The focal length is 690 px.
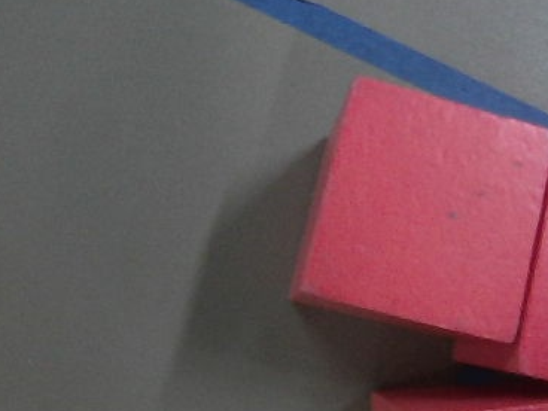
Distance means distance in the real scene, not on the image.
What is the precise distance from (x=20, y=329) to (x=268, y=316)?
2.63 inches

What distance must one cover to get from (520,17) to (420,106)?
0.080 metres

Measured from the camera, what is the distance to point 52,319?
193 mm

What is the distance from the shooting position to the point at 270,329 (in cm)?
19.4

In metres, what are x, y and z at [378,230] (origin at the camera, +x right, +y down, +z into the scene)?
(0.023, 0.005, 0.151)

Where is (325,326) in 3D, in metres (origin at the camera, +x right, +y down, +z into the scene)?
(0.015, 0.035, 0.195)

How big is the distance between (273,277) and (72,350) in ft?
0.190

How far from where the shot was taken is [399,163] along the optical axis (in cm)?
15.3

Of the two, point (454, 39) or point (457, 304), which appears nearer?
point (457, 304)

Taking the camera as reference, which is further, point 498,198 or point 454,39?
point 454,39

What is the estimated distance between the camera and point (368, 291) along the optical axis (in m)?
0.148

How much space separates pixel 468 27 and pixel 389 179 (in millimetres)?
83

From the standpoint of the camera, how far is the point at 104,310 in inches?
7.62

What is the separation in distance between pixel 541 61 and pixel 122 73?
0.125 metres

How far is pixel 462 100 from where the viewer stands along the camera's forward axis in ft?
0.678

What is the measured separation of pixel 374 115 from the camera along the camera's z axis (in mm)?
154

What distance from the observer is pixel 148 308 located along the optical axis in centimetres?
19.4

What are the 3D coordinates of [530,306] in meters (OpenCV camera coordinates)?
(0.058, 0.022, 0.150)

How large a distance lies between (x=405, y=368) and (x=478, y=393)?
1.09 inches

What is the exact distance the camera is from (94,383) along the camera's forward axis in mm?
190
